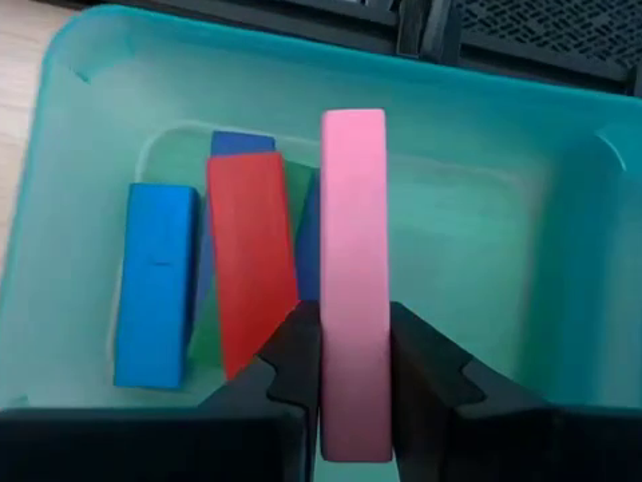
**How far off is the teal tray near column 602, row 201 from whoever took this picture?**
Approximately 16cm

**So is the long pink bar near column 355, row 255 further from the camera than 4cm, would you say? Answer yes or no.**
Yes

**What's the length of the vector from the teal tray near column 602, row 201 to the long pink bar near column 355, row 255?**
Approximately 12cm

